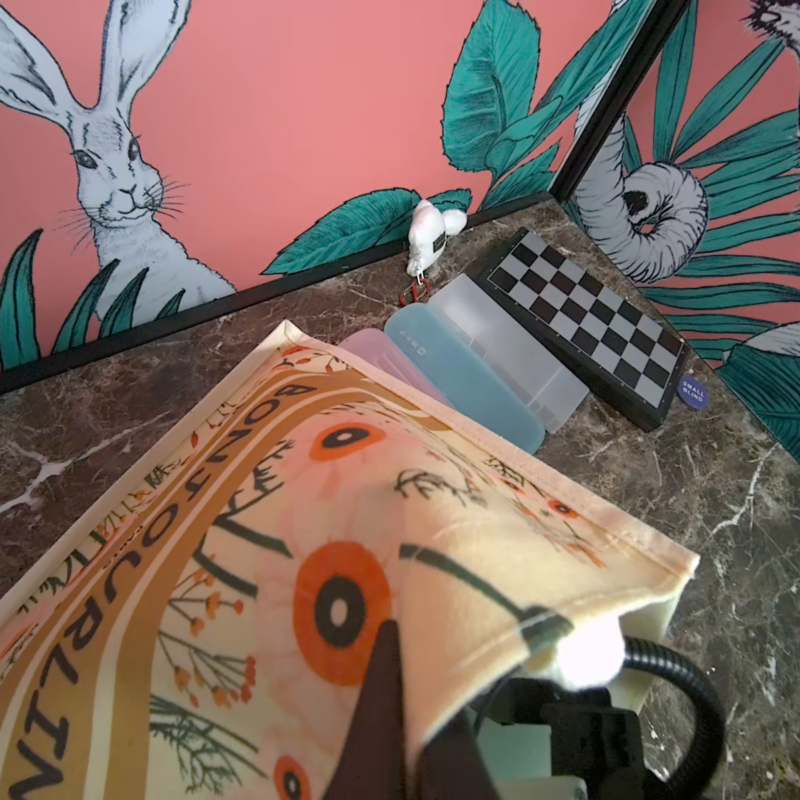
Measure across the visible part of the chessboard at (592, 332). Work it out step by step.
Physical span ≈ 28.6 cm
Edges: (491, 257), (674, 393)
Span in pixels = sqrt((674 - 491)^2 + (393 - 257)^2) = 228 px
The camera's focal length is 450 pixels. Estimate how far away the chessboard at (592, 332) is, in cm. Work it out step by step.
Distance from the camera = focal length * physical span / span in pixels = 450 * 28.6 / 228 = 56.4 cm
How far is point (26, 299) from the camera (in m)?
0.40
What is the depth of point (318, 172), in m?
0.48
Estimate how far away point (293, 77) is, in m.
0.39
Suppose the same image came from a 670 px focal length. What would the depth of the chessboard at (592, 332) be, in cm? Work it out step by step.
Distance from the camera = focal length * physical span / span in pixels = 670 * 28.6 / 228 = 84.0 cm
